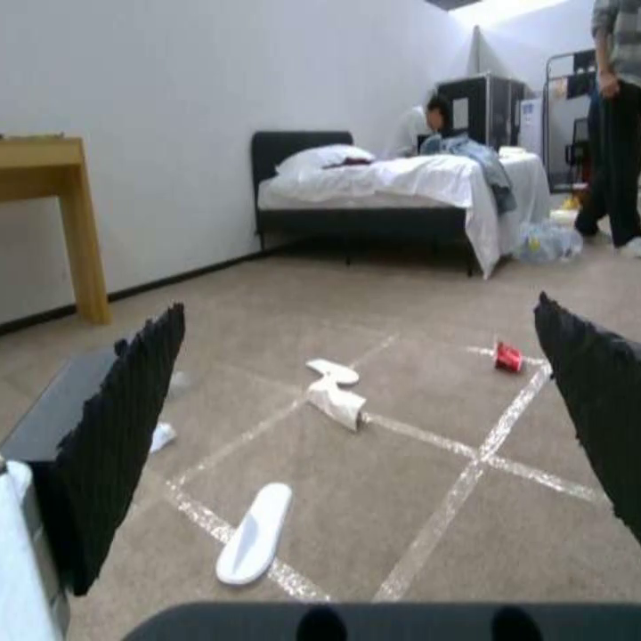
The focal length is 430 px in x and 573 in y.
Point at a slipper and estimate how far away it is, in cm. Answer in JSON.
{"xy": [247, 555], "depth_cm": 87.0}
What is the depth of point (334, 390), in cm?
136.7
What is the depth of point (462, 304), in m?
2.236
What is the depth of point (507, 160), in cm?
309.2
